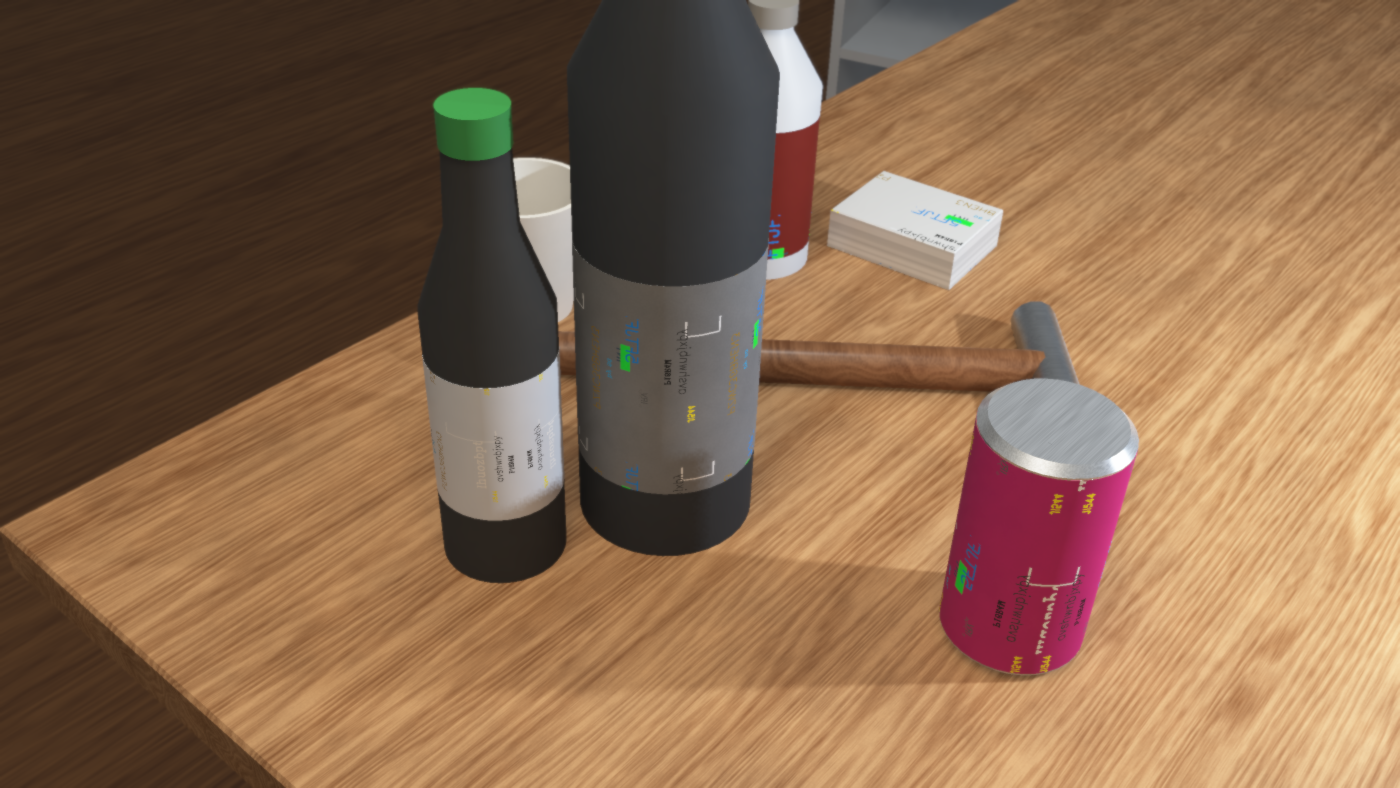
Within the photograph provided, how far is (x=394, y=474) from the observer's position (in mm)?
697

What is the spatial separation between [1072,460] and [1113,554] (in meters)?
0.16

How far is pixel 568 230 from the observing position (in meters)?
0.77

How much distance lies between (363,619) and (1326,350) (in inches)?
23.24

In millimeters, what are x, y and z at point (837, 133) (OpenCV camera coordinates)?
(107, -204, 1043)

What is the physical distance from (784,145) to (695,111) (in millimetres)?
301

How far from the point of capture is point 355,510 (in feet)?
2.21

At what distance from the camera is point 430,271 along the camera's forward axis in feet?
1.84

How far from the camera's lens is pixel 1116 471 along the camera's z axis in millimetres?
530

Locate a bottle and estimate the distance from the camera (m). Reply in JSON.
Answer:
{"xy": [491, 356], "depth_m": 0.557}

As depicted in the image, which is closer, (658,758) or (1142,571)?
(658,758)

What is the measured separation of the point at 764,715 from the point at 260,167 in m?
2.02

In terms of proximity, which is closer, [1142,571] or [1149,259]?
[1142,571]

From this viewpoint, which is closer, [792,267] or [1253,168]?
[792,267]

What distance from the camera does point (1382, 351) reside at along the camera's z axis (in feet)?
2.69

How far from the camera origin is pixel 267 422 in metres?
0.73

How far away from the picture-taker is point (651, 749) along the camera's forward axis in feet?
1.83

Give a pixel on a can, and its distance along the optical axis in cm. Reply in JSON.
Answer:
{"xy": [1035, 523], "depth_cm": 54.2}

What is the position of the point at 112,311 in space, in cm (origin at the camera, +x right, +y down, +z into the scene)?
(-86.6, -12.2, 196.7)
